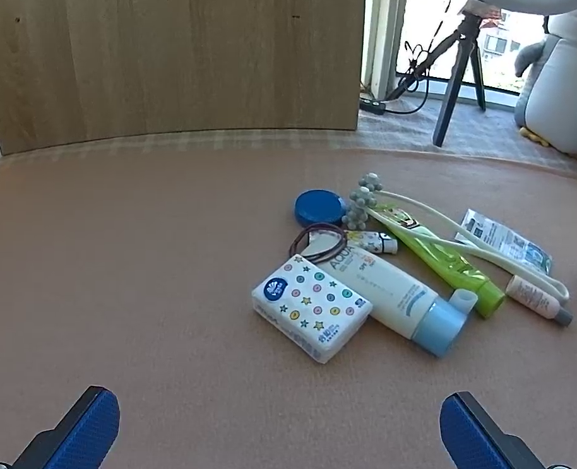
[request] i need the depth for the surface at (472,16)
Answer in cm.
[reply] ~42.3 cm.
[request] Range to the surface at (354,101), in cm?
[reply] ~48.7 cm.
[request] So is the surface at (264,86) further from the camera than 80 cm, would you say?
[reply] No.
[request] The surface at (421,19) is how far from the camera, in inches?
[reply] ~20.6 in.
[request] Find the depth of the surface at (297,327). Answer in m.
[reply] ~0.267 m.
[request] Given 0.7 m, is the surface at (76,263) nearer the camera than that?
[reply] Yes.
